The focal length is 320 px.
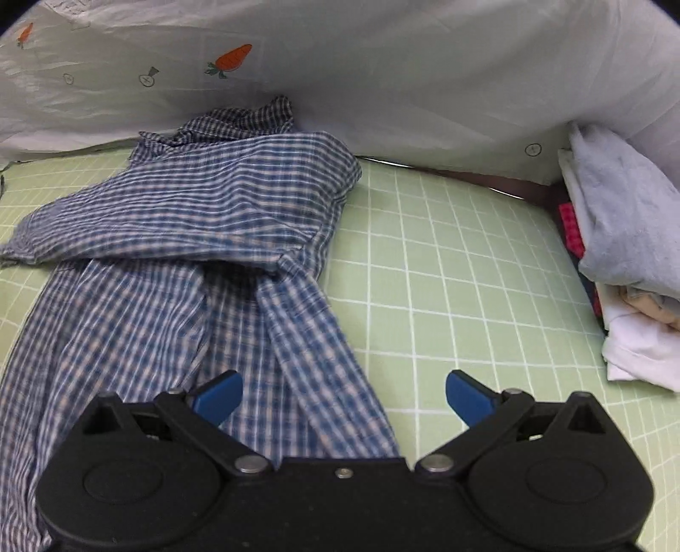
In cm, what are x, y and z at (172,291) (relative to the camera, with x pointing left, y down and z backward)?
(13.2, -0.4, -21.4)

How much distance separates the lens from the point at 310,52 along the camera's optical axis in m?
0.296

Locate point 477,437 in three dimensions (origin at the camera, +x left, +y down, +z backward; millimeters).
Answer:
(-30, 33, -64)

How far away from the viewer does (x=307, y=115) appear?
39.5 centimetres

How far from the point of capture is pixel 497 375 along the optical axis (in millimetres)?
258

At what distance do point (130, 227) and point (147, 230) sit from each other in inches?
0.84

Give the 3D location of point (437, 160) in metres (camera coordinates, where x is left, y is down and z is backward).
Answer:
(-0.133, -0.202, -0.425)

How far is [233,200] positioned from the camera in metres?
0.259

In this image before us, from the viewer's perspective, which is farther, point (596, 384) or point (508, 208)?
point (508, 208)

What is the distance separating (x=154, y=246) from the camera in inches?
8.75

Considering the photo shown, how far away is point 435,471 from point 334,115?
443 mm

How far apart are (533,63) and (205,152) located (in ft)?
1.328

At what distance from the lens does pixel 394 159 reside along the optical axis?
43.7cm

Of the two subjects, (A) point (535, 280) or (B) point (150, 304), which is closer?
(B) point (150, 304)

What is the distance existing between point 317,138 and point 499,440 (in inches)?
12.70

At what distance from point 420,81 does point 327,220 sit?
0.725 ft

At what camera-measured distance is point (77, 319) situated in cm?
18.3

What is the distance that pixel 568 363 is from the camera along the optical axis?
279mm

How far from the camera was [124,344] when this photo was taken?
0.189 meters

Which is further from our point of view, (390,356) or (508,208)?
(508,208)

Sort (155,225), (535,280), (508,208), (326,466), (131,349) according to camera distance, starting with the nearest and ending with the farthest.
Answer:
(326,466)
(131,349)
(155,225)
(535,280)
(508,208)

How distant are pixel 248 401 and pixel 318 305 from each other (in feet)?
0.288

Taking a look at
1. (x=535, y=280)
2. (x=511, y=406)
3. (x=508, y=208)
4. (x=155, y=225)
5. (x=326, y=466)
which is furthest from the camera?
(x=508, y=208)
